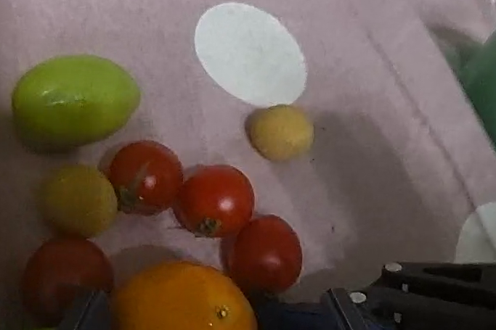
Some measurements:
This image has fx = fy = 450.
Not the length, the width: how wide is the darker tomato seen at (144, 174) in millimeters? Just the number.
26
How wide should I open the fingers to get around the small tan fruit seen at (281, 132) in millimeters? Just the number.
29
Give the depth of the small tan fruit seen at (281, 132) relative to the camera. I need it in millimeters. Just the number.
193
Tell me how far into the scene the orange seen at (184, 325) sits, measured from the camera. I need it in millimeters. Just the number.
115
